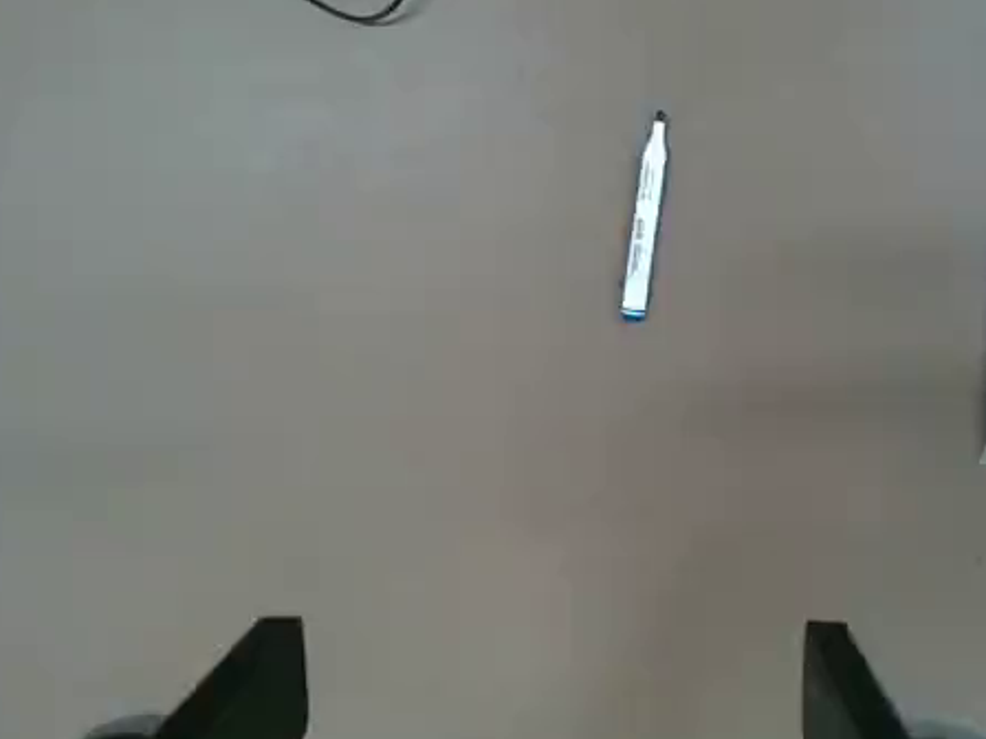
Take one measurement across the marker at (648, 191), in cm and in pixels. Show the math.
Actual size ≈ 13.7 cm
Edge pixels: (632, 320), (659, 113)
Apparent size = √((659 - 632)² + (320 - 113)²) = 209 px
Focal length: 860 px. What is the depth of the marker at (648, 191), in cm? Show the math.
Distance from the camera = focal length × actual size / apparent size = 860 × 13.7 / 209 = 56.4 cm
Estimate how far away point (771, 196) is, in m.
0.566
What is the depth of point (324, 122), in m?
0.563
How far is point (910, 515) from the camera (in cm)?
60.9
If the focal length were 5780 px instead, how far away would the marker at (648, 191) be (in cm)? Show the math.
Distance from the camera = focal length × actual size / apparent size = 5780 × 13.7 / 209 = 378.9 cm
